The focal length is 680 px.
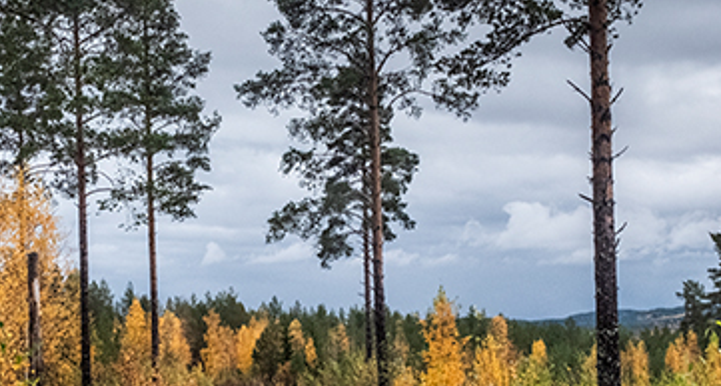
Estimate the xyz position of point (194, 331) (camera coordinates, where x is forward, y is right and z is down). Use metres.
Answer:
(56.78, -14.32, 11.87)

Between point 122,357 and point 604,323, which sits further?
point 122,357

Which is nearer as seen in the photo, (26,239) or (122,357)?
(26,239)

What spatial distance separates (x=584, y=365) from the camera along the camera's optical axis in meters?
28.3

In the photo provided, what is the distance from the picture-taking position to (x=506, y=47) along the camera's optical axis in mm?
11696

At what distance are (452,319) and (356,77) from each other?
20.7ft

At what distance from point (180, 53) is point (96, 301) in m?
27.2

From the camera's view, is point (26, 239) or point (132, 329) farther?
point (132, 329)

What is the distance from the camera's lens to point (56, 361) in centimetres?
1700

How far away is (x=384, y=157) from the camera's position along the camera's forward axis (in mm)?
22386

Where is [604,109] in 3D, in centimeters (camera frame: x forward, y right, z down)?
(1079, 330, -112)

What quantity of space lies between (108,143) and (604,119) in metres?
11.9

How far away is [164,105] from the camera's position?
19400 millimetres

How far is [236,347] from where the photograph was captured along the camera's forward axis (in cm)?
5100

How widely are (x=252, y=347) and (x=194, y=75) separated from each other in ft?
95.4

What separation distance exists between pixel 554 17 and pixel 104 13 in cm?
1095

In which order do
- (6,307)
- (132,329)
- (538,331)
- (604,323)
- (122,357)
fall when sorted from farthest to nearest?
(538,331) → (132,329) → (122,357) → (6,307) → (604,323)

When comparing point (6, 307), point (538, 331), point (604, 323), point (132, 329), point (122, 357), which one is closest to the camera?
point (604, 323)

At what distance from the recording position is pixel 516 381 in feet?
42.4

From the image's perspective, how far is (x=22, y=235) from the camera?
15383mm

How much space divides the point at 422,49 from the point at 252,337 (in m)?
38.6

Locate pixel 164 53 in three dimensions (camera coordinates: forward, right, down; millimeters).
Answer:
(20213, -5889, -4175)

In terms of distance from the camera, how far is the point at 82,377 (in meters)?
15.8
